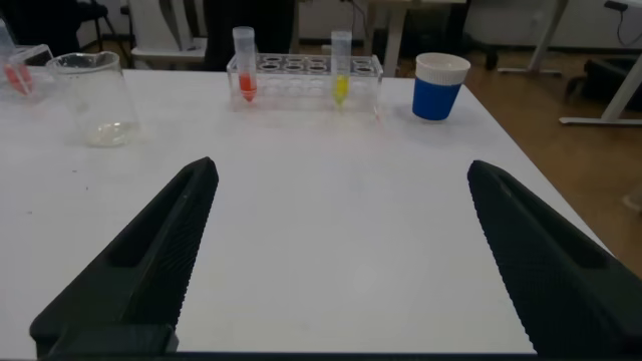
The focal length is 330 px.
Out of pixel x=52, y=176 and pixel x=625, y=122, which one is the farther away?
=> pixel x=625, y=122
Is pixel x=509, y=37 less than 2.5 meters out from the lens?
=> no
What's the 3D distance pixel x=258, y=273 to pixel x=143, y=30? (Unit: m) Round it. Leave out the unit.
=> 2.3
